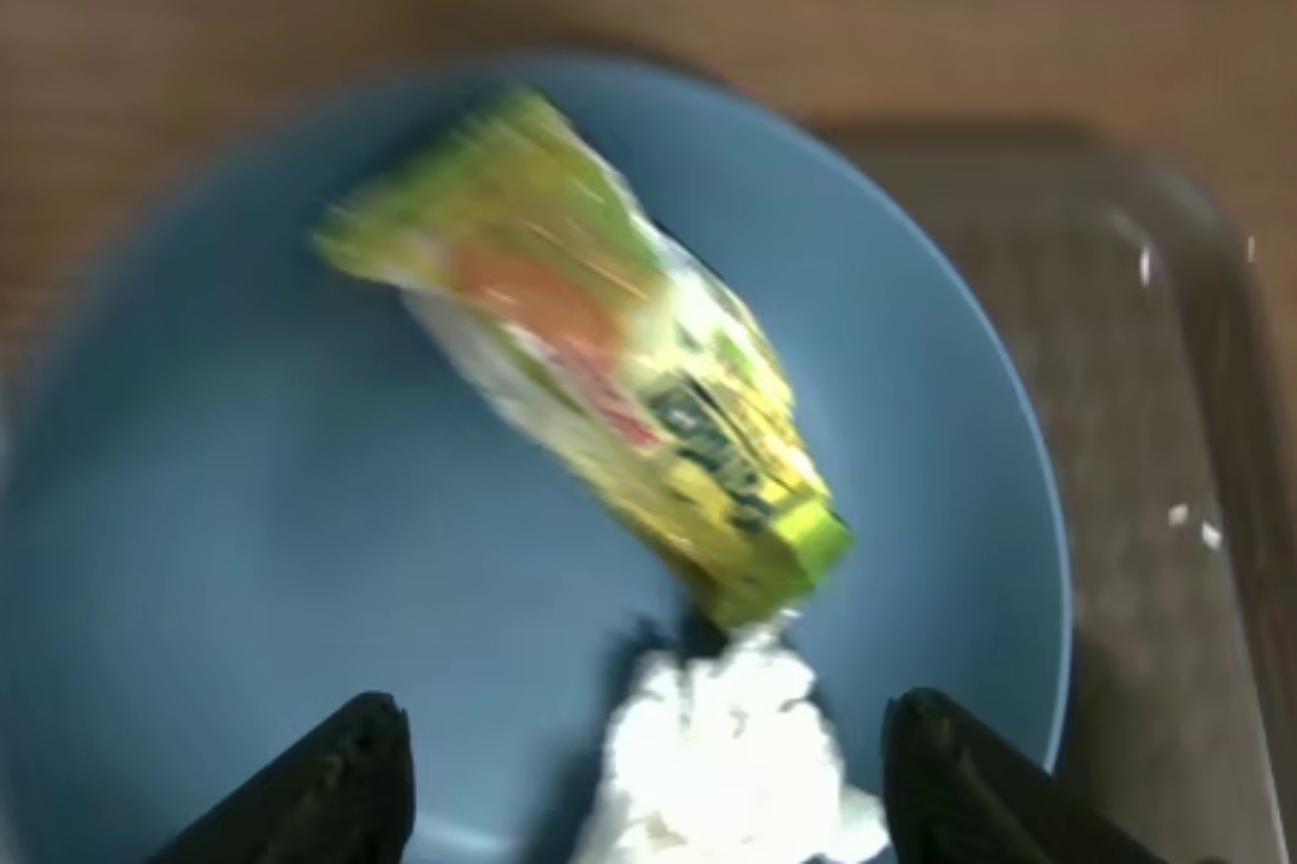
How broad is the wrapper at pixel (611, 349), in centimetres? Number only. 5.3
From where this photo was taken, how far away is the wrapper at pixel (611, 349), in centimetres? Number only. 20.8
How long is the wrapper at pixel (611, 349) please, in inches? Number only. 5.0
